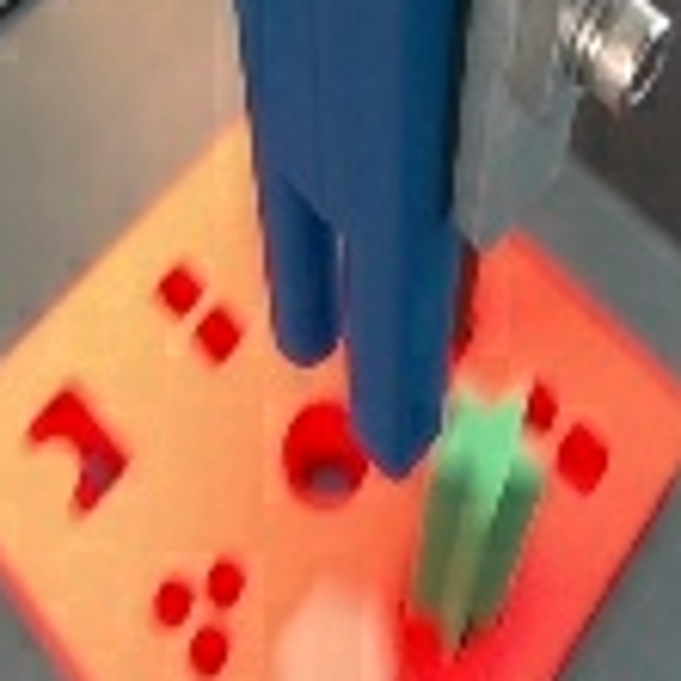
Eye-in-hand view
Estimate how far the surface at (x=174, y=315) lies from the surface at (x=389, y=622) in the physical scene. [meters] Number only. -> 0.136
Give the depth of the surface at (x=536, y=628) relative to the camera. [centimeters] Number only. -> 36.7
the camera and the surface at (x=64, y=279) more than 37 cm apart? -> Yes
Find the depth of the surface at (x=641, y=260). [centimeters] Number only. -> 49.0
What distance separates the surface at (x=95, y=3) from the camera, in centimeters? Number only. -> 55.4
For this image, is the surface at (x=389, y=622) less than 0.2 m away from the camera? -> No
